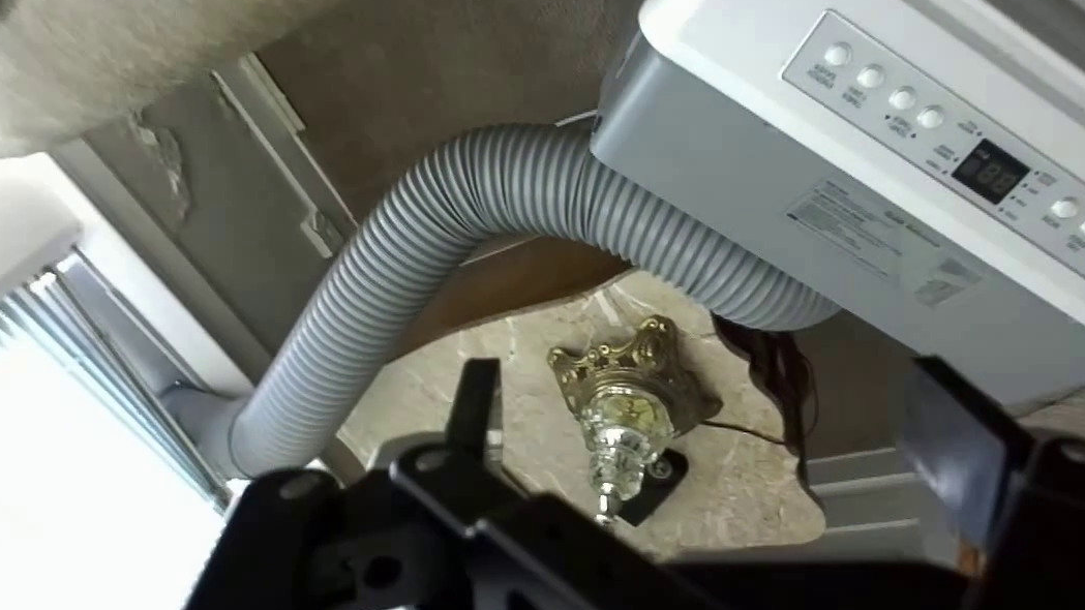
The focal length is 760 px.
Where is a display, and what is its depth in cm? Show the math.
Position in the image: (991, 172)
Edges: (969, 154), (1012, 189)
Apparent span = √((1012 − 969)² + (189 − 154)²) = 55 px
True span ≈ 3.7 cm
Depth = focal length × true span ÷ apparent span = 760 × 3.7 ÷ 55 = 51.1 cm
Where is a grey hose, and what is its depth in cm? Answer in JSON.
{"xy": [512, 180], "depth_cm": 82.6}
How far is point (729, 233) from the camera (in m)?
0.599
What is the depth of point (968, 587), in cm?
8.8
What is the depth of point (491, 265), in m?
1.168
